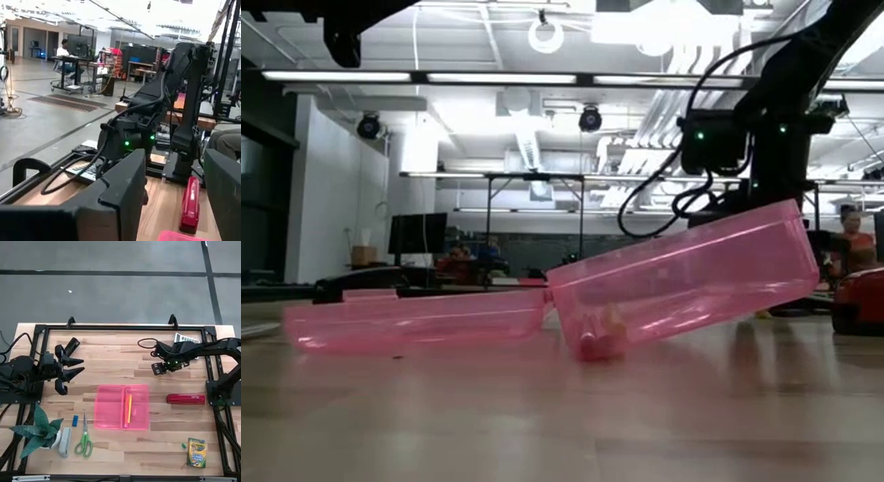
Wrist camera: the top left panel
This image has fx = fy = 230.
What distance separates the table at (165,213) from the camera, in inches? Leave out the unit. 22.6
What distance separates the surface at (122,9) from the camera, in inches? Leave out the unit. 206.4
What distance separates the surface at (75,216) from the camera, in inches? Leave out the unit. 1.4
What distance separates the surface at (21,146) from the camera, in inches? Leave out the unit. 118.4
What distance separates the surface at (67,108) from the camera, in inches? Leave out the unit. 194.4
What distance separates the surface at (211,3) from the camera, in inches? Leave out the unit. 180.9
